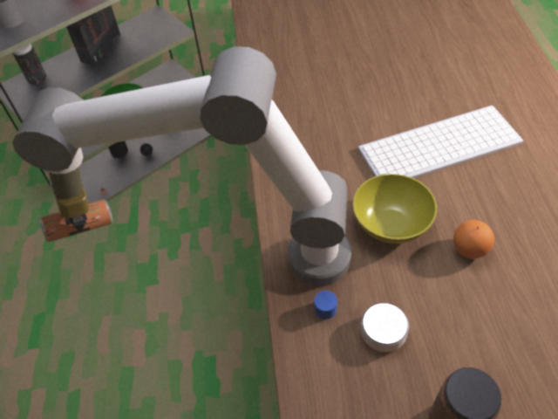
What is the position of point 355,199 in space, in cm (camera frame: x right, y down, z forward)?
(15.8, -2.1, 116.6)

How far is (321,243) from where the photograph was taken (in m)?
1.018

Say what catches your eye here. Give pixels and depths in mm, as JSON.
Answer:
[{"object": "keyboard", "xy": [440, 144], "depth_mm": 1306}, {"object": "can", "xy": [384, 327], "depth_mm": 1019}, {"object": "jar", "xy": [467, 396], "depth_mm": 823}, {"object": "bowl", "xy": [394, 208], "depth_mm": 1218}]

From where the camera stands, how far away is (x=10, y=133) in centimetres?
265.1

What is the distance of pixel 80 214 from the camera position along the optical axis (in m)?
1.084

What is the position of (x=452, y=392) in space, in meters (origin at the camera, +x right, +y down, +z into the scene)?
(0.255, 0.268, 0.828)

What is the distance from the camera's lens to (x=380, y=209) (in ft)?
3.996

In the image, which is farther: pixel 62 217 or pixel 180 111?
pixel 62 217

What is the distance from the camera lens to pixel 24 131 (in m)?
0.894

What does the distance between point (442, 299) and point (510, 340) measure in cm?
13.7

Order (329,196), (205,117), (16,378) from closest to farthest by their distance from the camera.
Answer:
(205,117) < (329,196) < (16,378)

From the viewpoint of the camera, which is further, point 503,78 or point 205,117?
point 503,78

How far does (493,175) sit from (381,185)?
0.266 m

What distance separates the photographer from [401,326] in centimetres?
101.9

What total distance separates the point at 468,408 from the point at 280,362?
1.135 feet

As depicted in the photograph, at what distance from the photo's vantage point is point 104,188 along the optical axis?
237.1 cm

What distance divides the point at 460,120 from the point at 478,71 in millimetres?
214

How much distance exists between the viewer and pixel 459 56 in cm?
151.8
